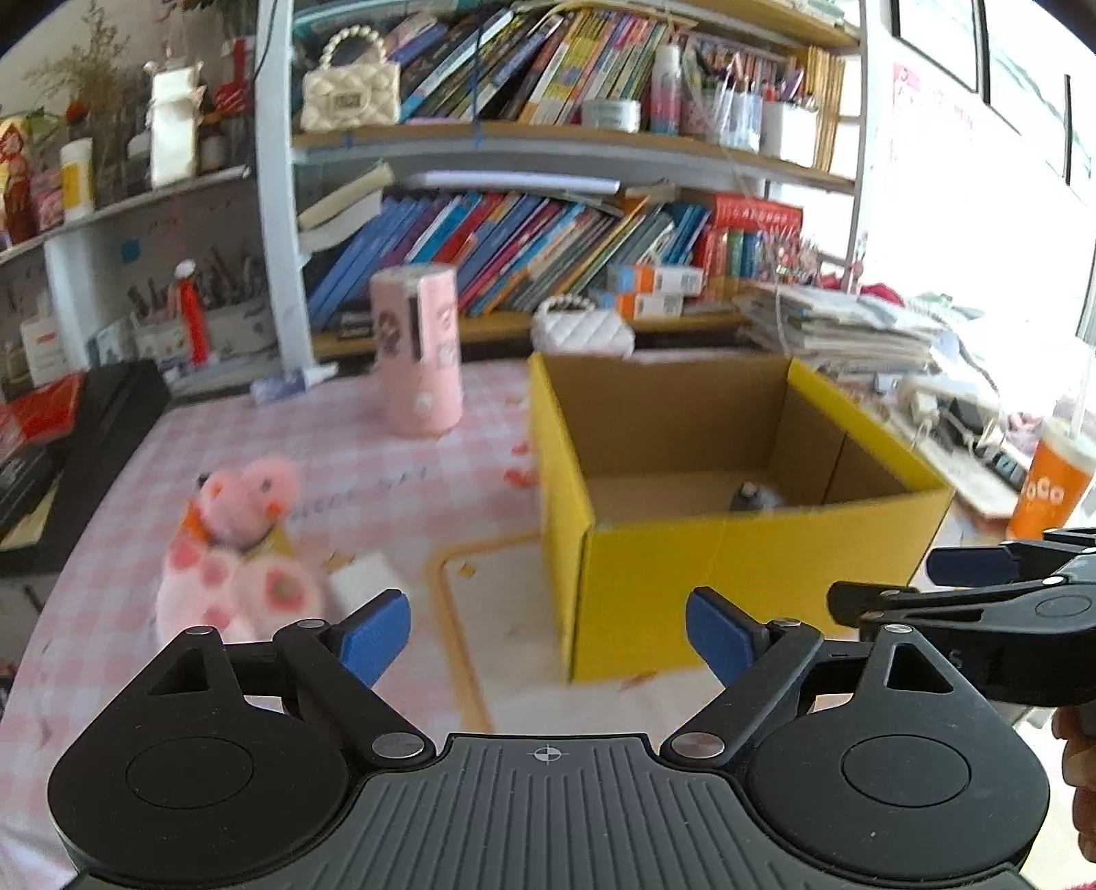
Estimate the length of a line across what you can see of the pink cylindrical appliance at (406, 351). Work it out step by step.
Physical size: about 8.1 cm
Endpoints: (376, 353), (459, 348)
Size in pixels = sqrt((459 - 376)^2 + (353 - 348)^2) = 83 px
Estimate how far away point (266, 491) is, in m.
0.295
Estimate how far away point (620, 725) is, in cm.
25.1
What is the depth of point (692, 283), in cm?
75.0
